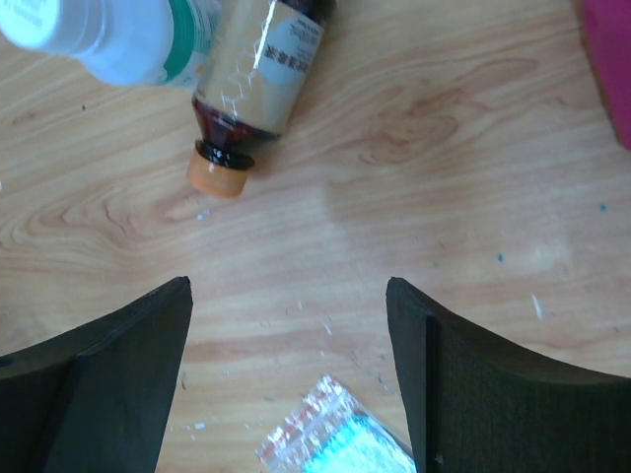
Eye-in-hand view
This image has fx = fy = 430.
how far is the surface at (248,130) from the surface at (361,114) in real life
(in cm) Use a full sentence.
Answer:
A straight line from the surface at (361,114) to the surface at (248,130) would be 5.6 cm long.
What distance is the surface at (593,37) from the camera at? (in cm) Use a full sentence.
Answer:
Measured from the camera, the surface at (593,37) is 16.1 cm away.
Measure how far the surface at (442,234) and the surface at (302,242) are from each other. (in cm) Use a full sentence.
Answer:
A straight line from the surface at (442,234) to the surface at (302,242) would be 7.2 cm long.
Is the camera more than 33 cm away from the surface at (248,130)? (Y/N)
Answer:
N
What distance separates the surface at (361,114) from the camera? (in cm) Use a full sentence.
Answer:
The surface at (361,114) appears at a camera distance of 20.1 cm.
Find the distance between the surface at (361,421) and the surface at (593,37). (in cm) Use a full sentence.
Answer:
The straight-line distance between the surface at (361,421) and the surface at (593,37) is 21.4 cm.
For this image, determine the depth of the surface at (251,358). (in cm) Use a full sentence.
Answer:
The camera is separated from the surface at (251,358) by 26.0 cm.
